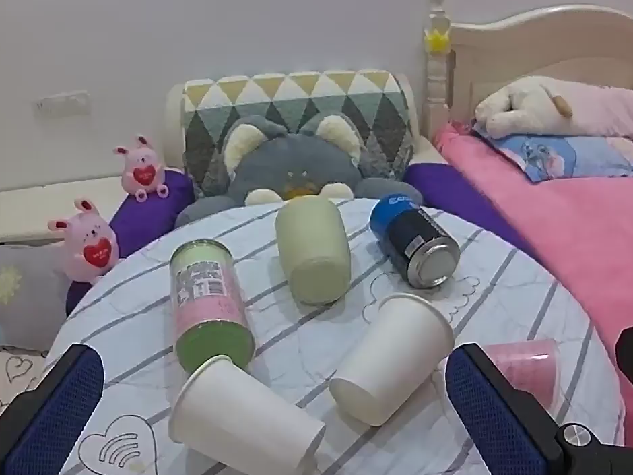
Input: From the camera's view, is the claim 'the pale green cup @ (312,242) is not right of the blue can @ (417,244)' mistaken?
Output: no
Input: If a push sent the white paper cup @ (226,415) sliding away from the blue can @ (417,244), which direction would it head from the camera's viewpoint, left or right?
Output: left
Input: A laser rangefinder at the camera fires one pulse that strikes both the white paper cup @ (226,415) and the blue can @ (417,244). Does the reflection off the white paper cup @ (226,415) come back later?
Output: no
